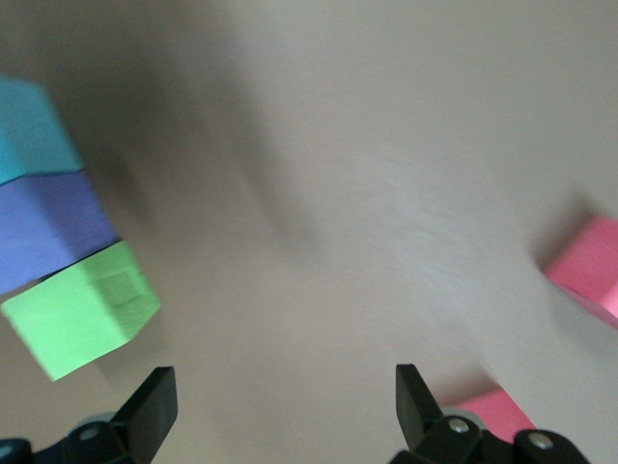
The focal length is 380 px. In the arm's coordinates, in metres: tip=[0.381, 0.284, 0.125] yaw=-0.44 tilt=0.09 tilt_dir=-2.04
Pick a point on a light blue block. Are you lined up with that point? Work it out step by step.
Light blue block: pixel (35, 142)
Where the gripper would land: (295, 276)
Gap right in the image ≈ -0.168 m
Gap up in the image ≈ 0.102 m
Image right, in the arm's axes = (cos(yaw), sin(yaw)) = (cos(-0.44), sin(-0.44)) = (0.905, -0.426)
Image up, in the arm's axes = (-sin(yaw), cos(yaw)) = (0.426, 0.905)
Move = gap right * image right + gap up * image up = -0.168 * (0.905, -0.426) + 0.102 * (0.426, 0.905) = (-0.109, 0.164) m
Goal = tip + move = (0.381, 0.284) + (-0.109, 0.164) = (0.272, 0.448) m
Distance to move = sqrt((-0.109)^2 + 0.164^2) = 0.197 m
Lined up (within 0.02 m)? 0.197 >= 0.02, so no
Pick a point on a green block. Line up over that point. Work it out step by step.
Green block: pixel (82, 313)
Where the gripper would land: (295, 276)
Gap right in the image ≈ -0.133 m
Gap up in the image ≈ -0.004 m
Image right, in the arm's axes = (cos(yaw), sin(yaw)) = (cos(-0.44), sin(-0.44)) = (0.905, -0.426)
Image up, in the arm's axes = (-sin(yaw), cos(yaw)) = (0.426, 0.905)
Move = gap right * image right + gap up * image up = -0.133 * (0.905, -0.426) + (-0.004) * (0.426, 0.905) = (-0.122, 0.053) m
Goal = tip + move = (0.381, 0.284) + (-0.122, 0.053) = (0.259, 0.337) m
Distance to move = sqrt((-0.122)^2 + 0.053^2) = 0.133 m
Lined up already (within 0.02 m)? 0.133 >= 0.02, so no
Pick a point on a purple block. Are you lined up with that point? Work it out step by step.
Purple block: pixel (54, 222)
Where the gripper would land: (295, 276)
Gap right in the image ≈ -0.148 m
Gap up in the image ≈ 0.053 m
Image right, in the arm's axes = (cos(yaw), sin(yaw)) = (cos(-0.44), sin(-0.44)) = (0.905, -0.426)
Image up, in the arm's axes = (-sin(yaw), cos(yaw)) = (0.426, 0.905)
Move = gap right * image right + gap up * image up = -0.148 * (0.905, -0.426) + 0.053 * (0.426, 0.905) = (-0.111, 0.111) m
Goal = tip + move = (0.381, 0.284) + (-0.111, 0.111) = (0.270, 0.395) m
Distance to move = sqrt((-0.111)^2 + 0.111^2) = 0.157 m
Lined up (within 0.02 m)? 0.157 >= 0.02, so no
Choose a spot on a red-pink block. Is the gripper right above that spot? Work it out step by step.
Red-pink block: pixel (584, 271)
Where the gripper would land: (295, 276)
Gap right in the image ≈ 0.202 m
Gap up in the image ≈ 0.011 m
Image right, in the arm's axes = (cos(yaw), sin(yaw)) = (cos(-0.44), sin(-0.44)) = (0.905, -0.426)
Image up, in the arm's axes = (-sin(yaw), cos(yaw)) = (0.426, 0.905)
Move = gap right * image right + gap up * image up = 0.202 * (0.905, -0.426) + 0.011 * (0.426, 0.905) = (0.187, -0.076) m
Goal = tip + move = (0.381, 0.284) + (0.187, -0.076) = (0.568, 0.208) m
Distance to move = sqrt(0.187^2 + (-0.076)^2) = 0.202 m
Lined up (within 0.02 m)? 0.202 >= 0.02, so no
